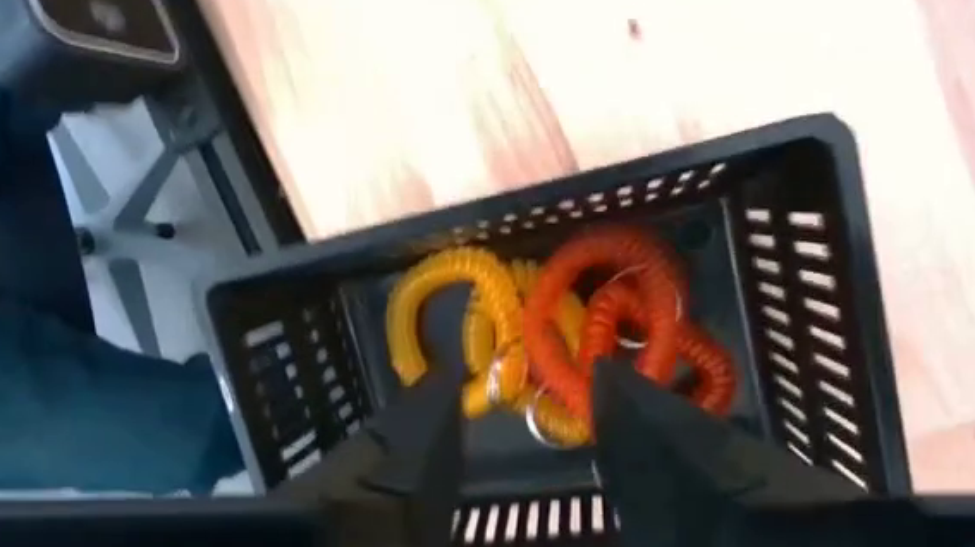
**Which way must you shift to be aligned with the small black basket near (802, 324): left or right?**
Right.

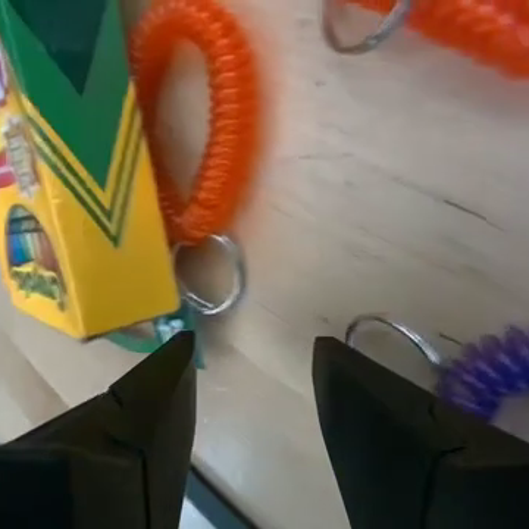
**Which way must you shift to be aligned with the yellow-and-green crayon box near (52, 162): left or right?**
Left.

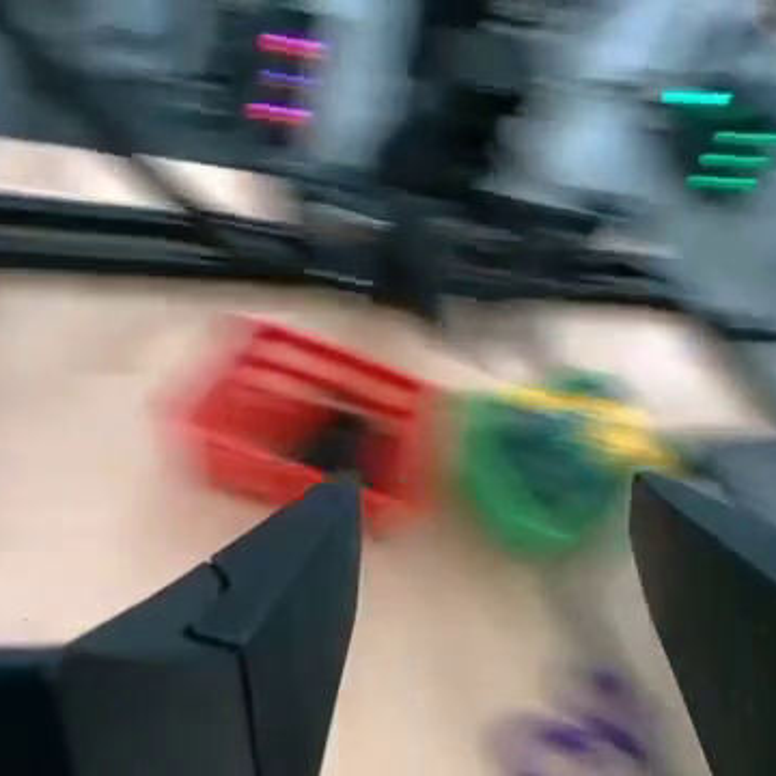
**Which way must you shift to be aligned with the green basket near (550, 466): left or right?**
Right.

